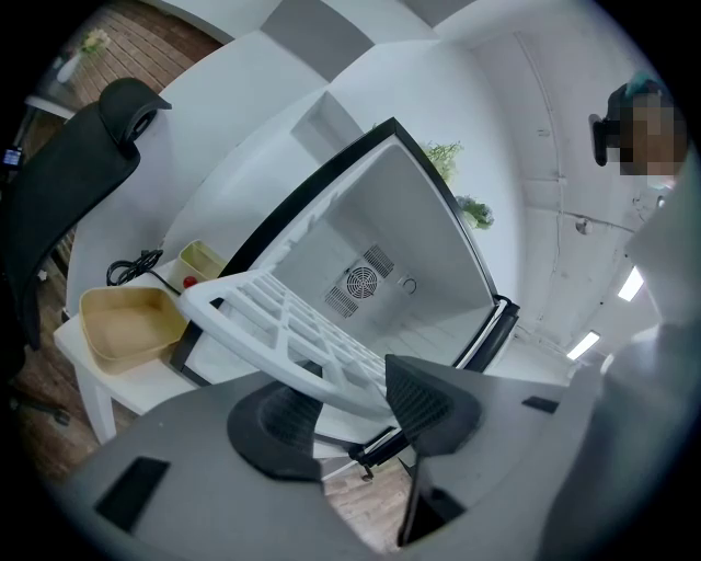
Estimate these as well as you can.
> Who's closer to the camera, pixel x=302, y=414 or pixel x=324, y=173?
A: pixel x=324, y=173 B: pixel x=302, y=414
B
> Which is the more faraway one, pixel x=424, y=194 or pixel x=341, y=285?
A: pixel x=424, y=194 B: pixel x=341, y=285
B
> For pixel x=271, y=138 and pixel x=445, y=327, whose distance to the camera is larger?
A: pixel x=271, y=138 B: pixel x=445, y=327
A
